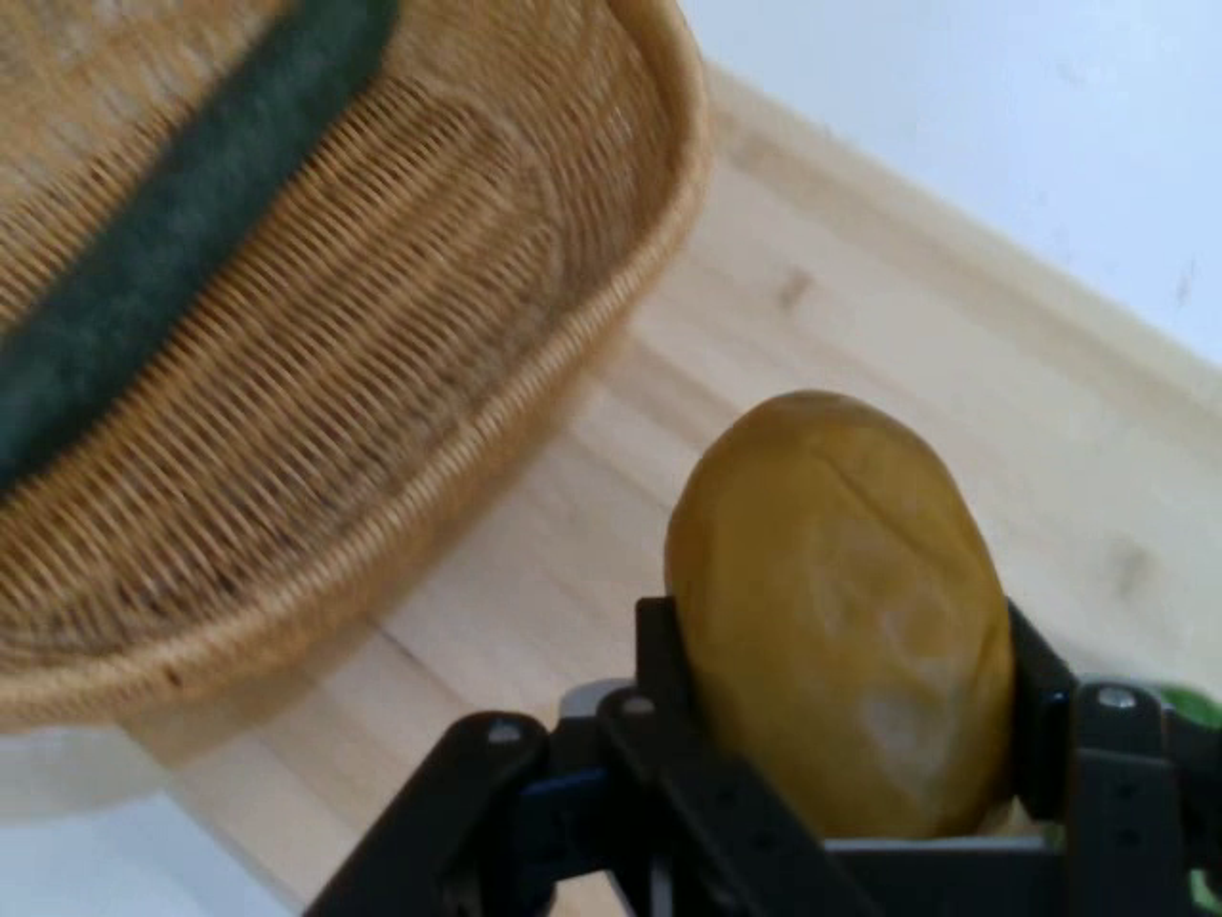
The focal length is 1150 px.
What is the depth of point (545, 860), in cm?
13.1
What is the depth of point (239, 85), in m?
0.397
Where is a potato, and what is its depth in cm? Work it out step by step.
Position in the image: (841, 612)
Endpoints: (691, 671), (997, 574)
Size in pixels = √((997 − 691)² + (671 − 574)²) = 321 px
Actual size ≈ 4.4 cm
Depth = focal length × actual size ÷ size in pixels = 1150 × 4.4 ÷ 321 = 15.8 cm
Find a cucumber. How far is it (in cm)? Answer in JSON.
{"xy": [172, 228], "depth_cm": 35.3}
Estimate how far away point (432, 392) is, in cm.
39.4
